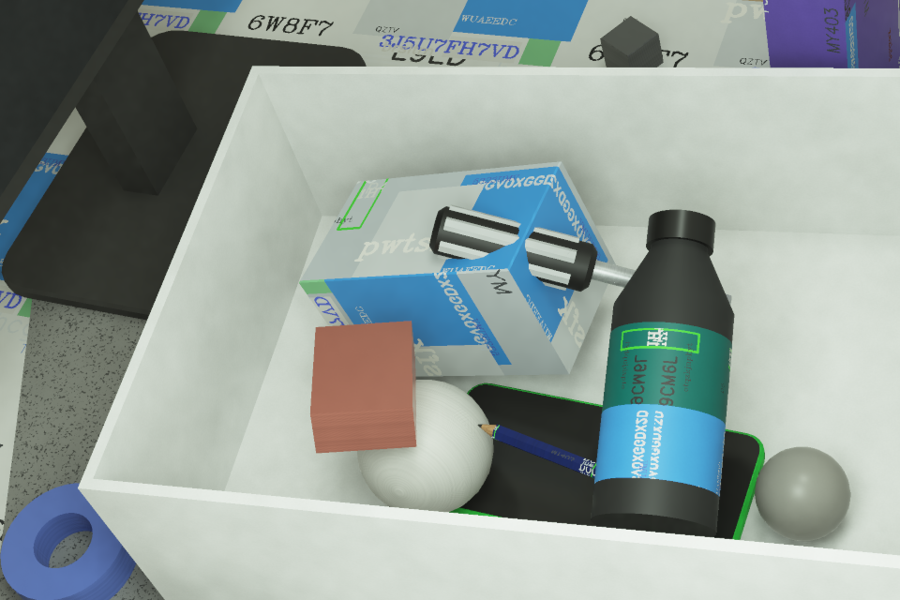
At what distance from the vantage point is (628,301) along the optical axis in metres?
0.707

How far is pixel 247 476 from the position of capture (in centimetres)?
85.1

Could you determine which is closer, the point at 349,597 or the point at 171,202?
the point at 349,597

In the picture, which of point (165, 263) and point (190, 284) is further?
point (165, 263)

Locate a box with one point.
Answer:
[459,294]

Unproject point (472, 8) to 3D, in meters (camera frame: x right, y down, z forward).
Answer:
(0.014, -0.185, 1.039)

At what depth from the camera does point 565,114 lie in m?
0.833

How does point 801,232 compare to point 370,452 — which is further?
point 801,232

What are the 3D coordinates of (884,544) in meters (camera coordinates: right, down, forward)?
(0.198, 0.111, 0.746)

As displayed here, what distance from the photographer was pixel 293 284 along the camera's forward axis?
91.9cm

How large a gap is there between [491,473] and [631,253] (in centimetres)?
15.5

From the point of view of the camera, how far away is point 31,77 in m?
0.843

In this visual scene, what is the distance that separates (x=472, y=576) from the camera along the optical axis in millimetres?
701

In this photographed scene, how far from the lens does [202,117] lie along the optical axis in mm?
1018

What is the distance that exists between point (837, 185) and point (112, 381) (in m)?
0.409

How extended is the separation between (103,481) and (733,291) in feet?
1.110

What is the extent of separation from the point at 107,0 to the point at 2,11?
88mm

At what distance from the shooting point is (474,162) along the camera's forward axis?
881mm
